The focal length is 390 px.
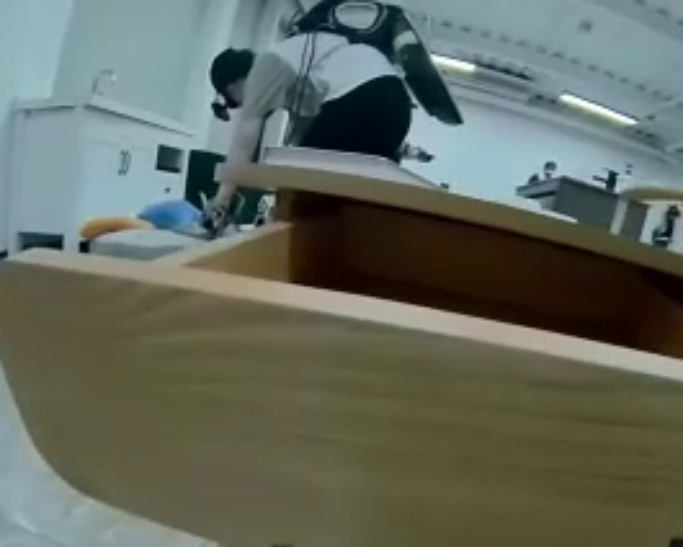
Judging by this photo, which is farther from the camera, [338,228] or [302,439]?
[338,228]

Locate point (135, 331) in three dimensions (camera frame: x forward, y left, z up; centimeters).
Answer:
(12.4, 6.5, -1.5)

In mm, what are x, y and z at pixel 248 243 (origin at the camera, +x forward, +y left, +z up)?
(244, 54, 18)

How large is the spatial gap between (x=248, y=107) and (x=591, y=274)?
1354mm

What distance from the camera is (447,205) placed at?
0.822 feet

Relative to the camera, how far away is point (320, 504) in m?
0.123

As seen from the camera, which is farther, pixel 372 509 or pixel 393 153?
pixel 393 153

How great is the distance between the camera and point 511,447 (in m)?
0.096

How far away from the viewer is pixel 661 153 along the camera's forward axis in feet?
14.351

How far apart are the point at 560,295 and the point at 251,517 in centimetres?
35.2

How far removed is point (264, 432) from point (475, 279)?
0.315 meters

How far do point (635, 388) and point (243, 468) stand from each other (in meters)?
0.128

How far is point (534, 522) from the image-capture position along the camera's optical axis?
0.327ft

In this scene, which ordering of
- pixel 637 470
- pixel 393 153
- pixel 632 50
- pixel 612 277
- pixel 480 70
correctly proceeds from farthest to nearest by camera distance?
pixel 480 70, pixel 632 50, pixel 393 153, pixel 612 277, pixel 637 470

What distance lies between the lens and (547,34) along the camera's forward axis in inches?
153.52

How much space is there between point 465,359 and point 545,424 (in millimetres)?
31

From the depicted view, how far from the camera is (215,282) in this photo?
0.385 feet

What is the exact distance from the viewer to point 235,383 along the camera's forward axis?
11.7 cm

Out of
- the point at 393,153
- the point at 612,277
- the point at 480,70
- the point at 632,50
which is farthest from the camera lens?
the point at 480,70

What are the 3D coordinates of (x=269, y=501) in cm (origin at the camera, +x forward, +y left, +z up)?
(13.0, 3.0, -7.9)

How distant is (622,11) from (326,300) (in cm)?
420.3

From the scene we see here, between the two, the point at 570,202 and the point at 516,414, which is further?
the point at 570,202

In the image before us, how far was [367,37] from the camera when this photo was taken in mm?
1336
